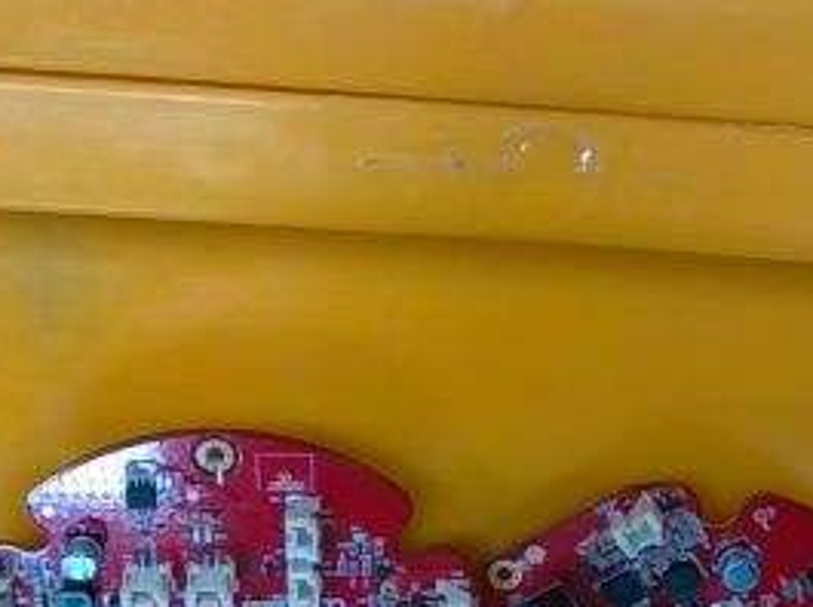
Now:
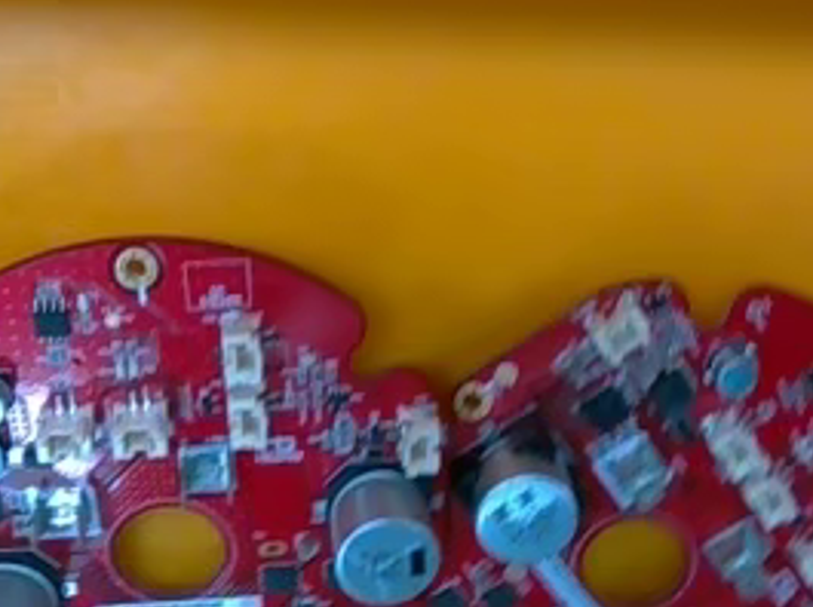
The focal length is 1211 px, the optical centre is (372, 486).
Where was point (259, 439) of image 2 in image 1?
[313, 602]
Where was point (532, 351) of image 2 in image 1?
[559, 536]
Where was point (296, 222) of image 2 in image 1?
[357, 414]
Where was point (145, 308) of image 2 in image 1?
[221, 487]
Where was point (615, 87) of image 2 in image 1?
[644, 314]
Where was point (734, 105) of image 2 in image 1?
[751, 334]
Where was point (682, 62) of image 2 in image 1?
[706, 296]
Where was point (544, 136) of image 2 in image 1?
[579, 353]
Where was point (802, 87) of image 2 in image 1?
out of view
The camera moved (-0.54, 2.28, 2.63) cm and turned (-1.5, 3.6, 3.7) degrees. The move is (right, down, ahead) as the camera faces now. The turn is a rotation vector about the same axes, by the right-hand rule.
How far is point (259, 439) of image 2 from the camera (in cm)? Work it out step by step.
In image 1: (313, 602)
Lens distortion: small
With the camera's turn undone = (313, 602) rotated by (1.5, -3.6, -3.7) degrees = (243, 577)
Disparity in y = 577 − 439 = 138 px
Pixels from centre = 577 − 486 = 91 px
Depth = (focal length × move down − pixels from centre × move ahead) ÷ disparity = (1211 × 2.28 − 91 × 2.63) ÷ 138 = (2761.08 − 239.33) ÷ 138 = 2521.75 ÷ 138 = 18.3 cm
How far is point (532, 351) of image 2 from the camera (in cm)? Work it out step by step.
In image 1: (559, 536)
Lens distortion: small
With the camera's turn undone = (559, 536) rotated by (1.5, -3.6, -3.7) degrees = (483, 494)
Disparity in y = 494 − 351 = 143 px
Pixels from centre = 494 − 486 = 8 px
Depth = (focal length × move down − pixels from centre × move ahead) ÷ disparity = (1211 × 2.28 − 8 × 2.63) ÷ 143 = (2761.08 − 21.04) ÷ 143 = 2740.04 ÷ 143 = 19.2 cm
